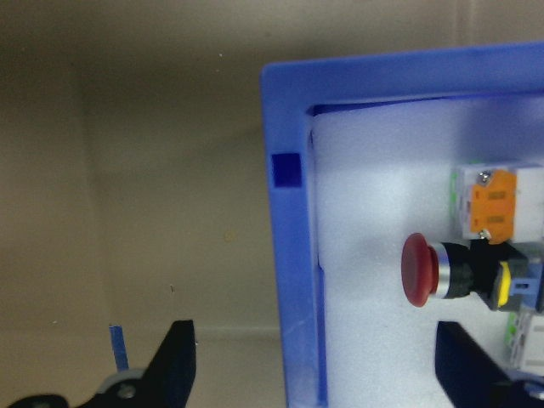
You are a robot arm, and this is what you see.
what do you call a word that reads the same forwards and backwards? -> it's called a palindrome.
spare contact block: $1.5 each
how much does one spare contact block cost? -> $1.5
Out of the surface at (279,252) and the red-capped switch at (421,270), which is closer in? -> The surface at (279,252), it seems.
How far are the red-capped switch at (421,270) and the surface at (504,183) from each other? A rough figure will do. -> roughly 6 centimeters
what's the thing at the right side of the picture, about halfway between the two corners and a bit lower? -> it's a push button with a round red cap and a black body.
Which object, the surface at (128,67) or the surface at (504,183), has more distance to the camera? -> The surface at (128,67) is deeper.
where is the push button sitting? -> it's in the bin, on the white bottom.
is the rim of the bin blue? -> yes, it's blue
